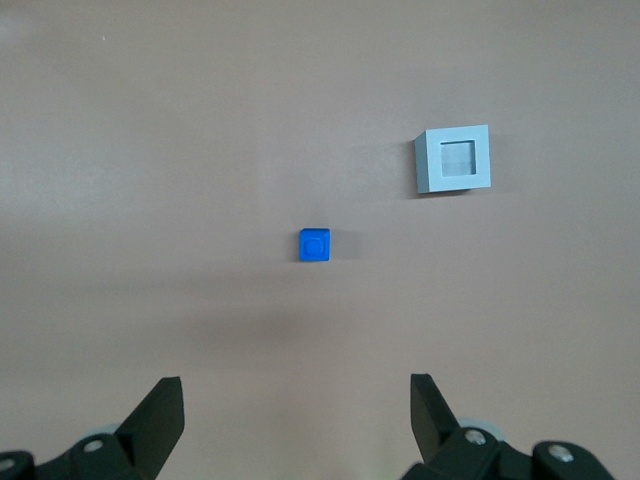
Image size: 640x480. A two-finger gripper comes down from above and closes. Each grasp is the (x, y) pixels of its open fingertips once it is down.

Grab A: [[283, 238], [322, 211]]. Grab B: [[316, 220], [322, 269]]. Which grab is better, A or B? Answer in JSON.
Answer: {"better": "B", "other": "slips"}

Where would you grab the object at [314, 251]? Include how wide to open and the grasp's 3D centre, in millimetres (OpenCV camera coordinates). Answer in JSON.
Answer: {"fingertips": [[295, 244], [336, 244]], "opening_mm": 65, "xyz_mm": [-14, 6, 606]}

